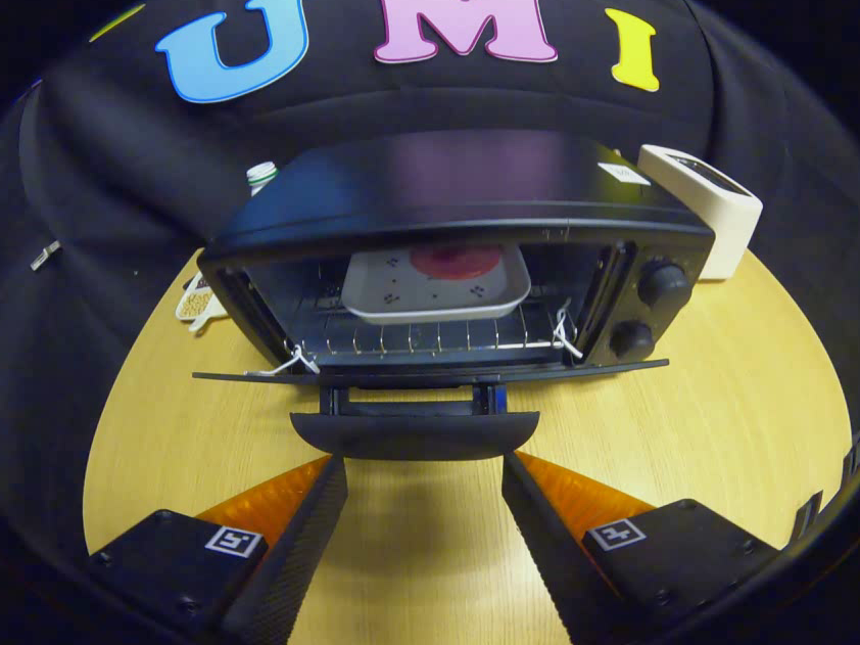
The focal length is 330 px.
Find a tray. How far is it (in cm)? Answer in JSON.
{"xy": [432, 286], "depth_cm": 27.2}
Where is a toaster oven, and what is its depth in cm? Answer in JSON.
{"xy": [468, 240], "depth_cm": 14.7}
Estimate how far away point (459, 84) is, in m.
0.489
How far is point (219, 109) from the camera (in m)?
0.432
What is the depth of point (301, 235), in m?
0.153
